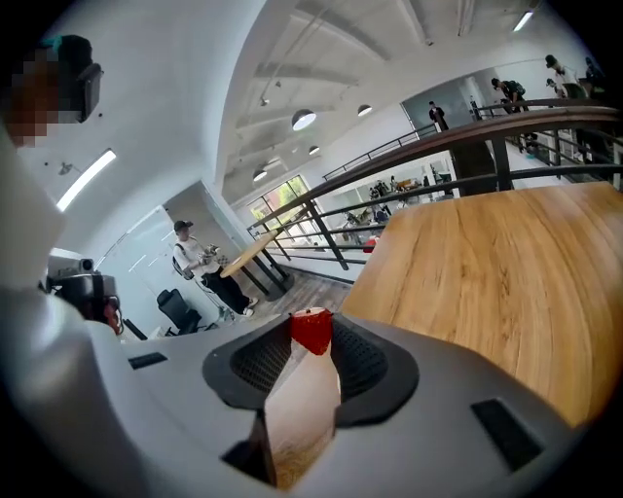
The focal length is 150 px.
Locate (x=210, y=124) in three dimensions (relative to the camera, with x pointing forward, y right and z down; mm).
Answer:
(1089, -1051, -1256)

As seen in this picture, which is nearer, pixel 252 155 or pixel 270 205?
pixel 252 155

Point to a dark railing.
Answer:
(437, 148)

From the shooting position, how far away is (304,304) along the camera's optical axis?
1460mm

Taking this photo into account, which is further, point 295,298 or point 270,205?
point 270,205

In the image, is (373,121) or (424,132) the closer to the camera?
(424,132)

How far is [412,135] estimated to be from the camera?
10.732ft

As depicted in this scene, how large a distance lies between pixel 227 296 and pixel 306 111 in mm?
3036

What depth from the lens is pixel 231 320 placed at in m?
2.058

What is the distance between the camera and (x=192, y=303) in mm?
1966

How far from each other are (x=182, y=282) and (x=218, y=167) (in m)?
1.869

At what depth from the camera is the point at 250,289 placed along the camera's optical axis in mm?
2562

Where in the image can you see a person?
[194, 263]

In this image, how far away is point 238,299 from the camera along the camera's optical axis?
1.968 m

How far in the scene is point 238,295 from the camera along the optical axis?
199.2 centimetres

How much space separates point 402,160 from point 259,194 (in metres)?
5.102

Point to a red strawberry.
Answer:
(311, 328)

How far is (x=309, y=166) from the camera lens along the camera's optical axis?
618.0 cm

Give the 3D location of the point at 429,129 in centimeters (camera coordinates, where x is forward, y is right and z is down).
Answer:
(291.3, 341.0, -333.1)

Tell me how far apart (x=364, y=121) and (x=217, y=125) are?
4.875 metres
